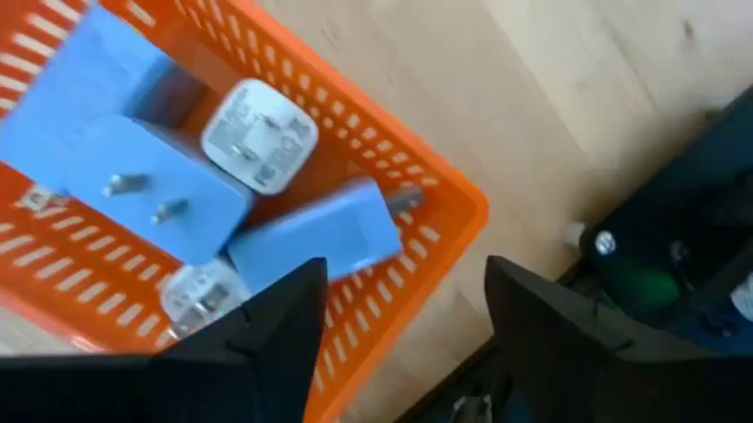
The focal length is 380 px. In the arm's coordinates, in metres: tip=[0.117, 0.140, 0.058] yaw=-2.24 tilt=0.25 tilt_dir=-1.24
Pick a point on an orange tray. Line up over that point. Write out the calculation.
Orange tray: at (447, 193)
Where the gripper would land: (395, 252)
Error right in the image: about 0.018 m
Error up in the image: about 0.019 m
Image right, in the arm's axes = (cos(yaw), sin(yaw)) = (cos(-2.24), sin(-2.24)) = (-0.620, -0.784)
Image up, in the arm's axes = (-sin(yaw), cos(yaw)) = (0.784, -0.620)
Move = error right * image right + error up * image up = 0.018 * (-0.620, -0.784) + 0.019 * (0.784, -0.620) = (0.004, -0.026) m
New position = tip + move = (0.117, 0.140) + (0.004, -0.026) = (0.121, 0.114) m
Distance to move = sqrt(0.004^2 + (-0.026)^2) = 0.026 m
Lined up before moving (within 0.02 m)? 0.026 >= 0.02, so no
